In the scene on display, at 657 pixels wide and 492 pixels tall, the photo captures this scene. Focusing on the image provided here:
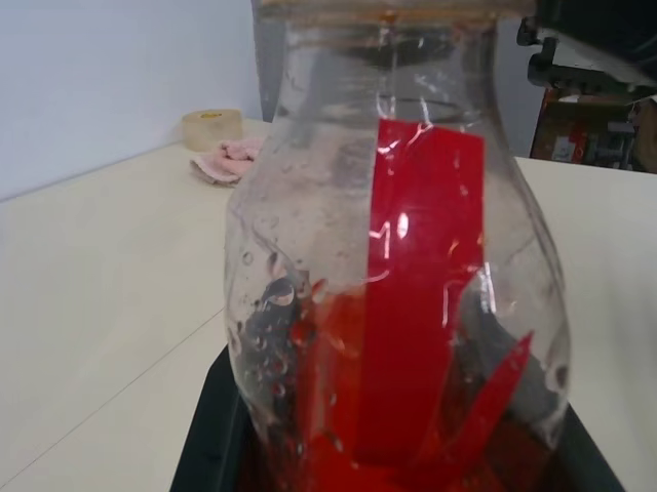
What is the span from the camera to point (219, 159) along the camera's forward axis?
1.847ft

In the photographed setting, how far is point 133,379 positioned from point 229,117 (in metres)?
0.528

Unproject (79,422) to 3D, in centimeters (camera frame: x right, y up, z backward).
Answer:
(-15.2, -10.6, -24.4)

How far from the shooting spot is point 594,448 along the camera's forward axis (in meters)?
0.066

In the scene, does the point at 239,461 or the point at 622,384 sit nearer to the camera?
the point at 239,461

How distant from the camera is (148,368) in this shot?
0.281 metres

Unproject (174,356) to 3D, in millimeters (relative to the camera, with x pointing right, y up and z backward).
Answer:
(-112, -78, -293)

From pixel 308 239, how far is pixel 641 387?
26.1 centimetres

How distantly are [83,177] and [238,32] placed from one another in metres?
0.455

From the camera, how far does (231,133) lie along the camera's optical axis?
0.697m

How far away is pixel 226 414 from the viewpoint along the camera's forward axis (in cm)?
6.3

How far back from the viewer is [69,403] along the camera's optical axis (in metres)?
0.257

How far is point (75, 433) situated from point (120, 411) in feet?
0.083

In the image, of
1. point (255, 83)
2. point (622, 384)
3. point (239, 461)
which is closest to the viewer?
point (239, 461)

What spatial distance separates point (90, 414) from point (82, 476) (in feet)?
0.134

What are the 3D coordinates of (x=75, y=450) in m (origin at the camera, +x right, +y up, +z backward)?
(-0.144, -0.115, -0.229)

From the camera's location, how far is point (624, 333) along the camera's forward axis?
0.941 ft

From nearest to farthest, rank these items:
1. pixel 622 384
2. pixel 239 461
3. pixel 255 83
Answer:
1. pixel 239 461
2. pixel 622 384
3. pixel 255 83

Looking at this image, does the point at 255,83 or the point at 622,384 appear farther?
the point at 255,83

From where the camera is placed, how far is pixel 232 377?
6.8cm

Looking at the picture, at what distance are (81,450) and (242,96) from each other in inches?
31.46

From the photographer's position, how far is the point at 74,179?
1.988ft
